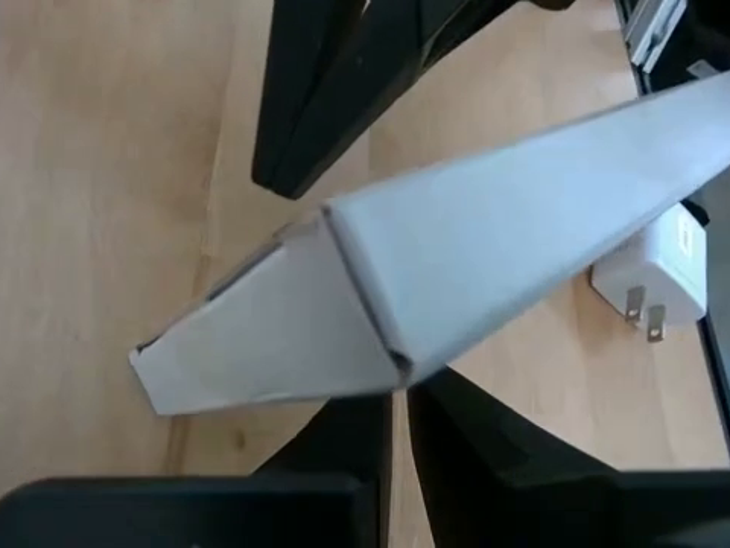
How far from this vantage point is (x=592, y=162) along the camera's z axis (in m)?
0.066

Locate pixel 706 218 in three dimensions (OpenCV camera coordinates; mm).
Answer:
(186, -30, 273)

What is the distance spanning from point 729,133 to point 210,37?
131 millimetres

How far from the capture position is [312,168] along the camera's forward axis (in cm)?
9.2

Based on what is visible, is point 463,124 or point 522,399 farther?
point 463,124

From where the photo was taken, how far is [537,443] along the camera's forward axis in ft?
0.213

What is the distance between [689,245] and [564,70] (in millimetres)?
111

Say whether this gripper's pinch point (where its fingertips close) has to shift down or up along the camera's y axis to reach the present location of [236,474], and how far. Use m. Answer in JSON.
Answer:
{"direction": "down", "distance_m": 0.025}

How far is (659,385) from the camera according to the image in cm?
20.4

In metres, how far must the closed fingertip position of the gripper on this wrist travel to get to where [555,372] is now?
0.089

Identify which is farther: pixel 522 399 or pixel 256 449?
pixel 522 399

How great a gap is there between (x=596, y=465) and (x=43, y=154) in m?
0.122

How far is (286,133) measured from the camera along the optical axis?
0.089 m

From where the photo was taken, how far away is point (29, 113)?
0.357 feet

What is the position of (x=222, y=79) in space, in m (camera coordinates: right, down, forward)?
(-0.041, -0.056, 0.140)

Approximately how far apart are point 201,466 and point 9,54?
104 mm

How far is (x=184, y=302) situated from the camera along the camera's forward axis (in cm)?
11.3

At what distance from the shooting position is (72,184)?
0.109 meters

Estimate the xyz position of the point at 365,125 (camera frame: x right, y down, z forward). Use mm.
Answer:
(0, -28, 94)

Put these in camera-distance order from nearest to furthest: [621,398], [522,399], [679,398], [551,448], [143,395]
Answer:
[551,448], [143,395], [522,399], [621,398], [679,398]

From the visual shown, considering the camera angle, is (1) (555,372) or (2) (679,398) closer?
(1) (555,372)

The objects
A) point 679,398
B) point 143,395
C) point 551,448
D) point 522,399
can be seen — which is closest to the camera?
point 551,448

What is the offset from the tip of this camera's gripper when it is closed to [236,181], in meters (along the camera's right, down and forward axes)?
(-0.041, -0.045, 0.022)

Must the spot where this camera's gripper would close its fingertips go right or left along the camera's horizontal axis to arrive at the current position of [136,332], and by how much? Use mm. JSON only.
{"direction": "left", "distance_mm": 57}

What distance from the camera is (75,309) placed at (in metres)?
0.101
